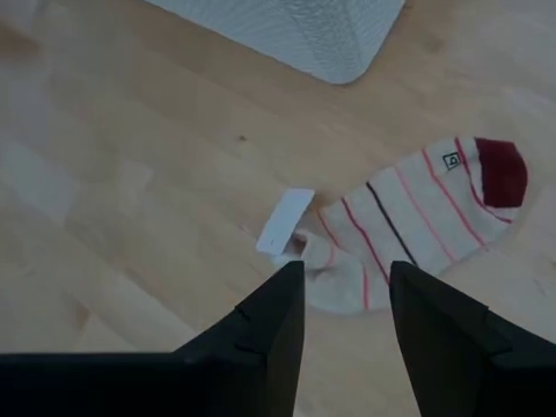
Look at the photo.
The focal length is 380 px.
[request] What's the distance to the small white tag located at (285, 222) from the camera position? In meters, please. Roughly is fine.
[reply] 0.25 m
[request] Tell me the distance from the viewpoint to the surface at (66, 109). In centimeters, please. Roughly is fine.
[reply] 36 cm
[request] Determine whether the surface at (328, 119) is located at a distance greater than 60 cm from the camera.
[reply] no
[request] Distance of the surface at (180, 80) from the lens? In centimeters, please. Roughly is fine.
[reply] 32 cm
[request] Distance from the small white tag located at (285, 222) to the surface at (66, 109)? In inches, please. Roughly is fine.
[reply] 10 in
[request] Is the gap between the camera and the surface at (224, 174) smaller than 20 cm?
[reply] no
